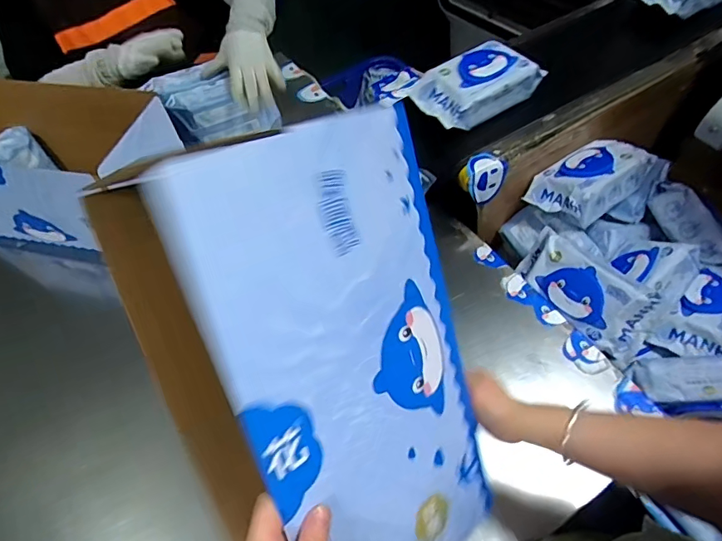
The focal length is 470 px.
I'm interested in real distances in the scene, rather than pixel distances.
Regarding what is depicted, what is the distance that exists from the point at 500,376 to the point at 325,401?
0.462 meters

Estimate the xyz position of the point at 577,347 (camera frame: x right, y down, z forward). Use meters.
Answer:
(0.334, 0.119, 0.727)

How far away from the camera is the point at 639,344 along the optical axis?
2.420 ft

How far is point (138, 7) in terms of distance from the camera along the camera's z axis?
1.062m

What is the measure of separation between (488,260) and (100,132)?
936 millimetres

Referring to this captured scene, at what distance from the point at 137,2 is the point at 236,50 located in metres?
0.318

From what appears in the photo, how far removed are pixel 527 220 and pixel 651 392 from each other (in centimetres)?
39.1

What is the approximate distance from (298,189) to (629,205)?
89.0 cm

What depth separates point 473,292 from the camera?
773mm

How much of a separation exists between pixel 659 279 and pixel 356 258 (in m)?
0.706

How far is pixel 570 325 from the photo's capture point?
2.447ft

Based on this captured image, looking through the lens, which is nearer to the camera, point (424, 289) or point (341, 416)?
point (341, 416)

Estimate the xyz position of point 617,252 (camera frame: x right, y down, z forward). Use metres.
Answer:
(0.503, -0.035, 0.924)

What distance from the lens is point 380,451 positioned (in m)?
0.376

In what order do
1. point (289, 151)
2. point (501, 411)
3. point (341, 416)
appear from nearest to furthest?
point (289, 151)
point (341, 416)
point (501, 411)

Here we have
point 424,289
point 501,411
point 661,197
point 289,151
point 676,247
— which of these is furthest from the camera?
point 661,197

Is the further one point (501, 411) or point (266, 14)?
point (266, 14)

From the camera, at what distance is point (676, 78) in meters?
1.064

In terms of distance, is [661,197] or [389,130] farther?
[661,197]

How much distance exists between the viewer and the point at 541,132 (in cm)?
85.9

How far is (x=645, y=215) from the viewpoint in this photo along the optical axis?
99.8 cm

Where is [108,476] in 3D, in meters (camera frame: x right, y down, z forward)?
(-0.563, 0.460, 1.040)

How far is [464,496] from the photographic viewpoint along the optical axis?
0.446 m
